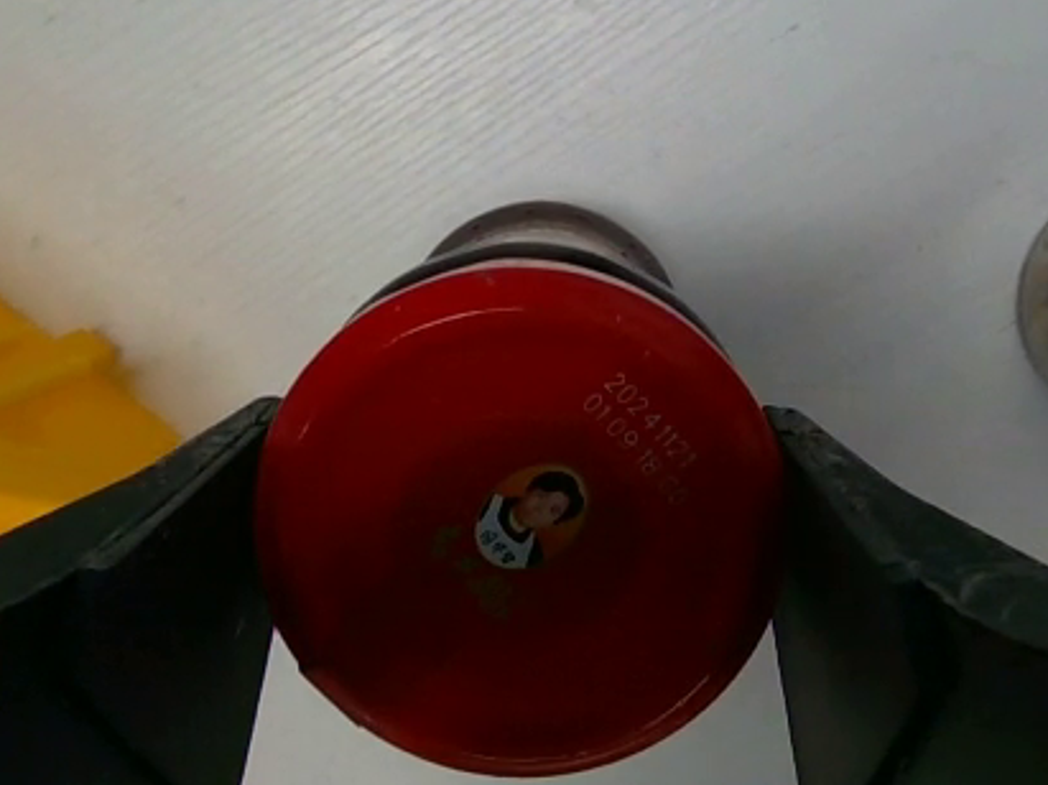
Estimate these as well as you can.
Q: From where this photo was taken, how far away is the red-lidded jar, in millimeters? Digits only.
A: 118
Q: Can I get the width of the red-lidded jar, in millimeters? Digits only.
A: 63
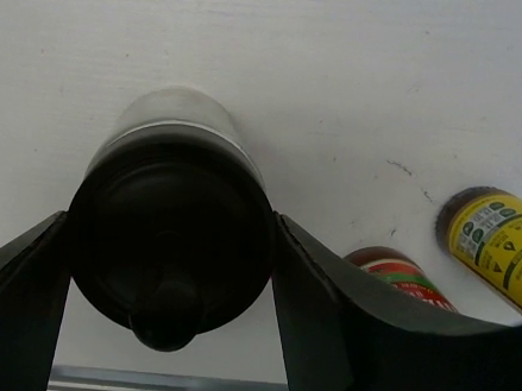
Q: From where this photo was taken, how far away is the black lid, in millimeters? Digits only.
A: 124
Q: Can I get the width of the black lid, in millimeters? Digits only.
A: 58
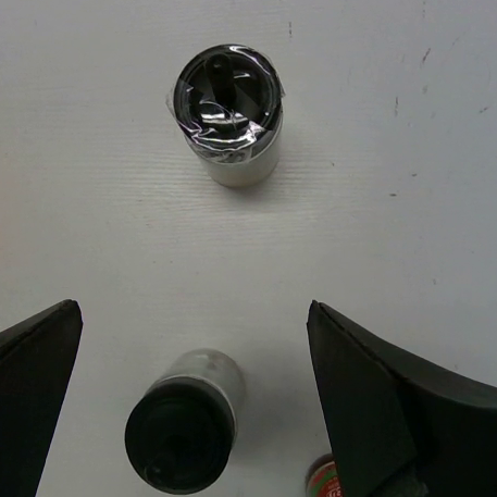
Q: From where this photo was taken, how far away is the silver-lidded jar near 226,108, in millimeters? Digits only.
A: 235
